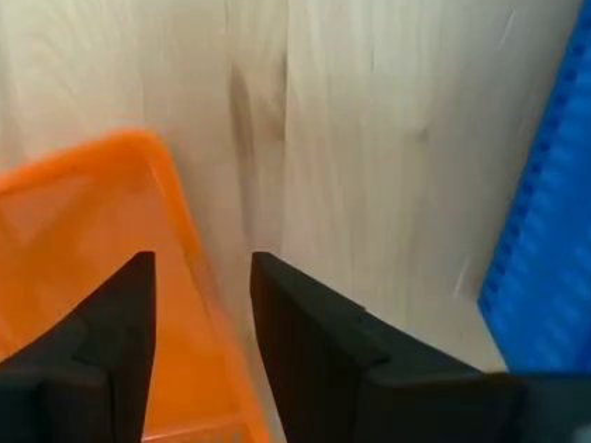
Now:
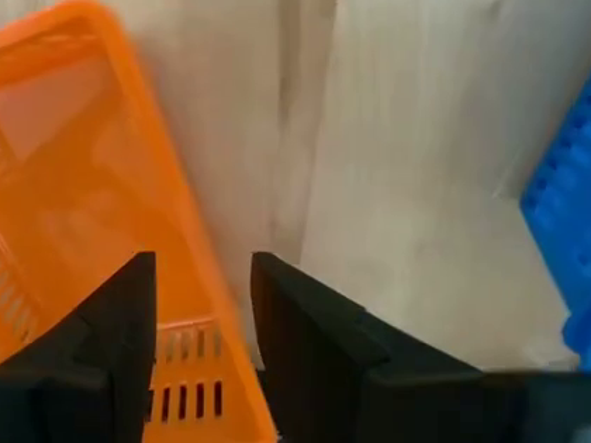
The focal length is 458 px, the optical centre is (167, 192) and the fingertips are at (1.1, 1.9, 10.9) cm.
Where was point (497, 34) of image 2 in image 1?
[431, 154]
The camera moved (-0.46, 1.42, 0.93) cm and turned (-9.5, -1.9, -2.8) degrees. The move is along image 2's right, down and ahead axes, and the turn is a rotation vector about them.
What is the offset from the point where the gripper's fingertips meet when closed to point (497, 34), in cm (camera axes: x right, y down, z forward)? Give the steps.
In image 1: (431, 154)
Lens distortion: small
Without the rotation = (431, 154) rotated by (9.5, 1.9, 2.8) degrees = (462, 88)
Disparity in y = 88 − 34 = 54 px
Pixels from centre = 88 − 192 = -104 px
Depth = (focal length × move down − pixels from centre × move ahead) ÷ disparity = (458 × 1.42 − (-104) × 0.93) ÷ 54 = (650.36 − (-96.72)) ÷ 54 = 747.08 ÷ 54 = 13.8 cm
Right of the camera ≈ 10.1 cm
Down from the camera ≈ -4.8 cm
From the fingertips = (right, down, depth) − fingertips = (10.1, -4.8, 13.8) − (1.1, 1.9, 10.9) = (9.0, -6.7, 2.9) cm
Between the fingers? no
